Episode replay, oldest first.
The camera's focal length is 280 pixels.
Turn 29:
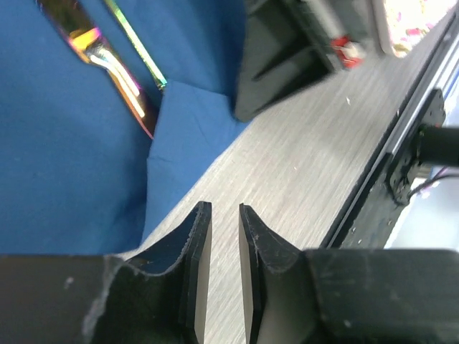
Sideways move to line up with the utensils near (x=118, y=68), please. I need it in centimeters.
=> I'd say 6.4 cm to the left.
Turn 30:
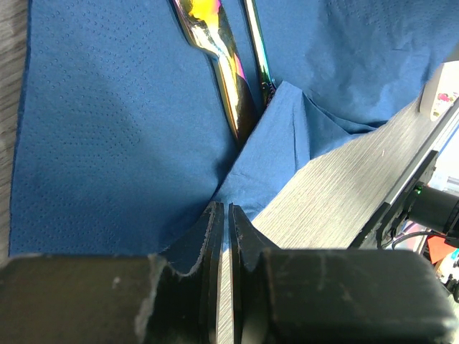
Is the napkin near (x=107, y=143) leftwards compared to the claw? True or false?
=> true
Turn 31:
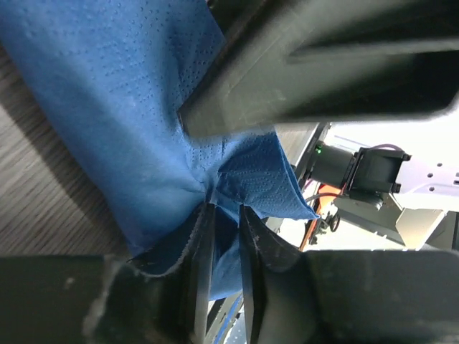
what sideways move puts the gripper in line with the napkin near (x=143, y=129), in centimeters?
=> Estimate: 2.1 cm to the left.
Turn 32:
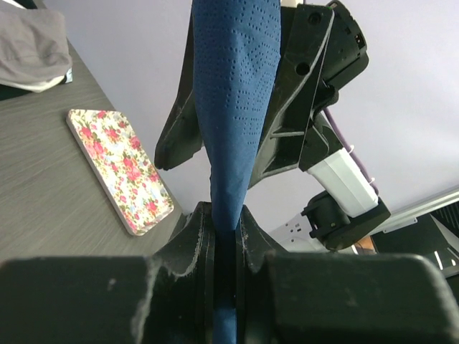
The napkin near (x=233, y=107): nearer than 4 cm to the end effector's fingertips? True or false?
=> false
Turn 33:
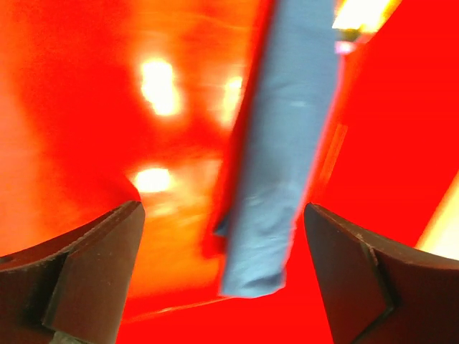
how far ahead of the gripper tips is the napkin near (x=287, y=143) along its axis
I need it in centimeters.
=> Approx. 2.9 cm.
